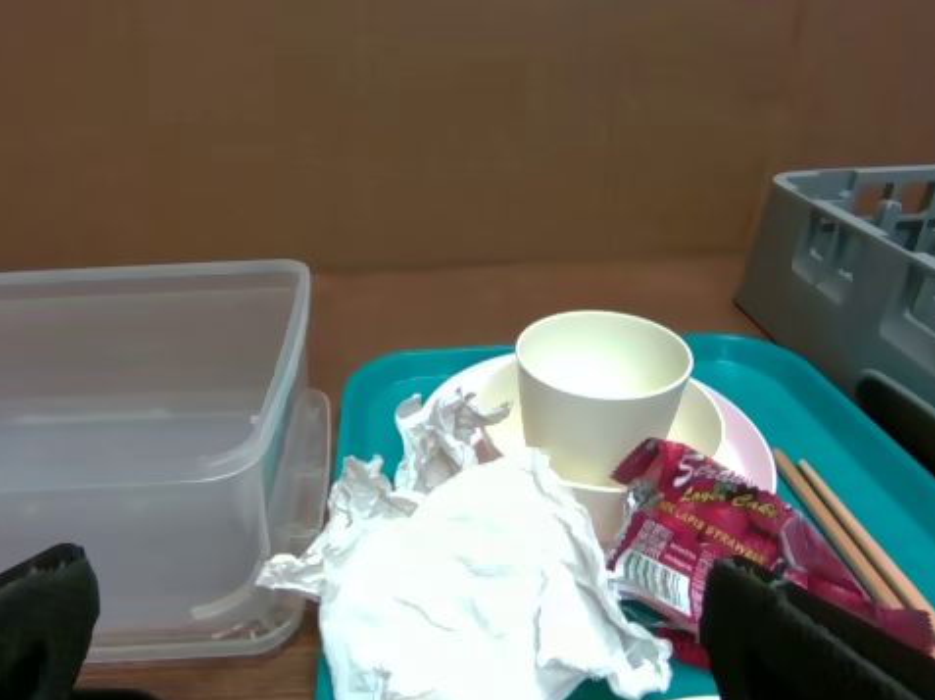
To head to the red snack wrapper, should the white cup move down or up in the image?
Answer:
Down.
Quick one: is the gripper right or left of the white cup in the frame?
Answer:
Left.
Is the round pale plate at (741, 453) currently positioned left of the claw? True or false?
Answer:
False.
